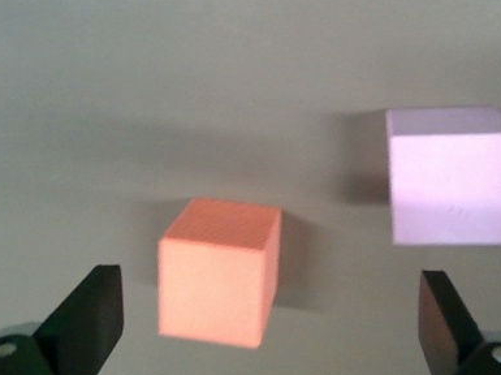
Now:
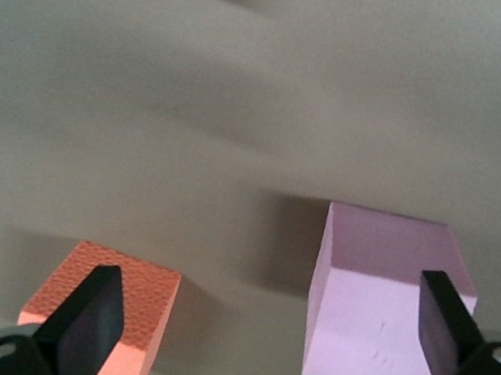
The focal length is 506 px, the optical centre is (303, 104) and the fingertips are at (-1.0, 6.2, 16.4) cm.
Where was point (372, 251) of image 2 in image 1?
[428, 125]
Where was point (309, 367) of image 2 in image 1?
[398, 233]
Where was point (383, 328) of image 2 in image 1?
[451, 182]
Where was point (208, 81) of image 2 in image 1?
[265, 35]
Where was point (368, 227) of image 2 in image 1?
[422, 115]
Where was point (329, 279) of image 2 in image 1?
[395, 146]
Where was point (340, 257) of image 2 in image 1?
[400, 131]
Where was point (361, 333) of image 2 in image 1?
[434, 191]
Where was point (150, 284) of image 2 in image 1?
[257, 216]
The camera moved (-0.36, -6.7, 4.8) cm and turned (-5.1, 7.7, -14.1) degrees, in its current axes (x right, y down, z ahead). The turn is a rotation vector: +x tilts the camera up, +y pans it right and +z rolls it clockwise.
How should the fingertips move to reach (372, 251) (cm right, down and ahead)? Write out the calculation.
In image 1: (428, 125)
Lens distortion: small
Corrected for the turn = (428, 125) rotated by (5.1, -7.7, 14.1) degrees = (355, 101)
Disparity in y = 101 - 251 = -150 px
Pixels from centre = 101 - 104 = -3 px
Depth = (focal length * move down - pixels from centre * move ahead) / disparity = (506 * (-6.7) - (-3) * 4.8) / (-150) = (-3390.2 - (-14.4)) / (-150) = -3375.8 / (-150) = 22.5 cm
Right of the camera = (x - centre x) * depth / focal length = (372 - 303) * 22.5 / 506 = 3.1 cm
Down from the camera = (y - centre y) * depth / focal length = (251 - 104) * 22.5 / 506 = 6.5 cm
From the fingertips = (right, down, depth) - fingertips = (3.1, 6.5, 22.5) - (-1.0, 6.2, 16.4) = (4.1, 0.3, 6.1) cm
Between the fingers? no
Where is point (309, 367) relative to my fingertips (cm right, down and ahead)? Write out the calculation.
In image 1: (398, 233)
Lens distortion: small
Corrected for the turn = (398, 233) rotated by (5.1, -7.7, 14.1) degrees = (301, 195)
Disparity in y = 195 - 367 = -172 px
Pixels from centre = 195 - 104 = 91 px
Depth = (focal length * move down - pixels from centre * move ahead) / disparity = (506 * (-6.7) - 91 * 4.8) / (-172) = (-3390.2 - 436.8) / (-172) = -3827 / (-172) = 22.2 cm
Right of the camera = (x - centre x) * depth / focal length = (309 - 303) * 22.2 / 506 = 0.3 cm
Down from the camera = (y - centre y) * depth / focal length = (367 - 104) * 22.2 / 506 = 11.5 cm
From the fingertips = (right, down, depth) - fingertips = (0.3, 11.5, 22.2) - (-1.0, 6.2, 16.4) = (1.3, 5.3, 5.8) cm
Between the fingers? no
